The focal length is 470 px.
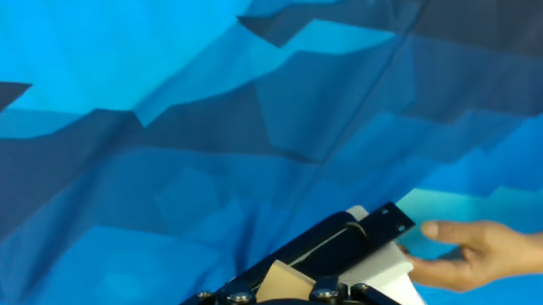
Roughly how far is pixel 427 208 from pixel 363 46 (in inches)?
8.46

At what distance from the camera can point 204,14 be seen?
0.414m

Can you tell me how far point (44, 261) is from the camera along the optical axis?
1.545 ft

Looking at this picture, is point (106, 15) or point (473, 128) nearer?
point (106, 15)

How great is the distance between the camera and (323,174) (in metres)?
0.502

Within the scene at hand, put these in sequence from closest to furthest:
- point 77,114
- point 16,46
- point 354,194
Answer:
point 16,46 → point 77,114 → point 354,194

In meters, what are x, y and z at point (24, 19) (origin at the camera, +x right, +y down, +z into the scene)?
(-0.196, -0.106, 0.387)

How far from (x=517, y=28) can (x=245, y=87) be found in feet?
0.951

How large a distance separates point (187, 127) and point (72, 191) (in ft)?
0.402

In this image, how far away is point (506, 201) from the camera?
573mm

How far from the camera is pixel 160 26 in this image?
0.411m

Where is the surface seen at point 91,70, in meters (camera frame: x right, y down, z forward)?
(-0.153, -0.070, 0.412)

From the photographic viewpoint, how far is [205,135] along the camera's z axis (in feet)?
1.499

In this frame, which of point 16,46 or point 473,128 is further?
point 473,128

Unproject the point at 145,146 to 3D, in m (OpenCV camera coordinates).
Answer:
(-0.118, -0.005, 0.448)

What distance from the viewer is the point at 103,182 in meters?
0.453

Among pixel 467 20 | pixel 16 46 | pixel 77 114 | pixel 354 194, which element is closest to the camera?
pixel 16 46

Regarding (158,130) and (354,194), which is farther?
(354,194)

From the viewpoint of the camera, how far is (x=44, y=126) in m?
0.422

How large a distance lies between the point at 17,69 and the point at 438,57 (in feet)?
1.275

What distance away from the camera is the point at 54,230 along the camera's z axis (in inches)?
18.14

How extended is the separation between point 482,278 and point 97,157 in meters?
0.390

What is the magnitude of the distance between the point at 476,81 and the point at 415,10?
10.9 centimetres
